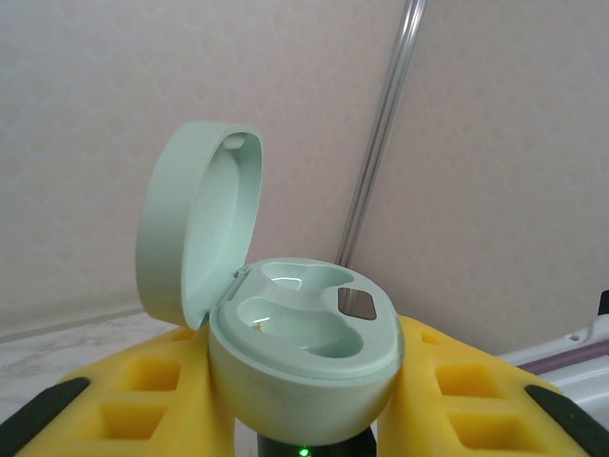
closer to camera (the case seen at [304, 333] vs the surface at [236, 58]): The case seen at [304, 333].
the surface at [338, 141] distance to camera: 90 cm.
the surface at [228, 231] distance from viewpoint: 10 cm.
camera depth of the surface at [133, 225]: 64 cm.
